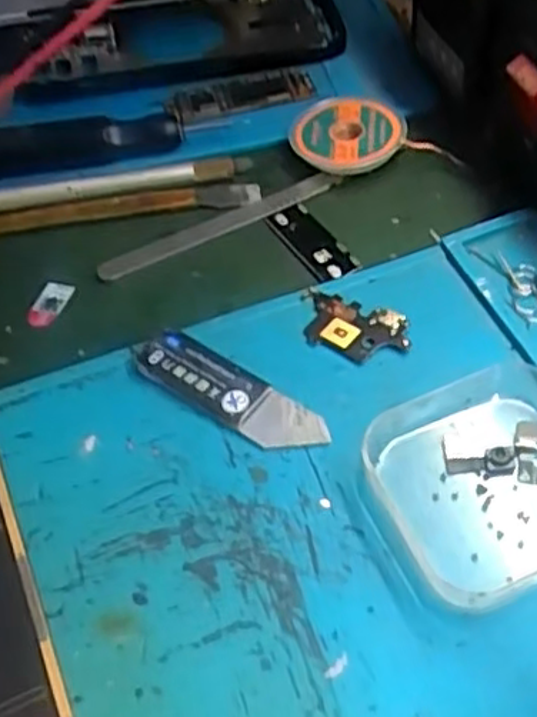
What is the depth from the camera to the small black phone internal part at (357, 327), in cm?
27.2
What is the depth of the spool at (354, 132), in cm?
32.3
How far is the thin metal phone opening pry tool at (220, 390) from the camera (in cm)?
25.4
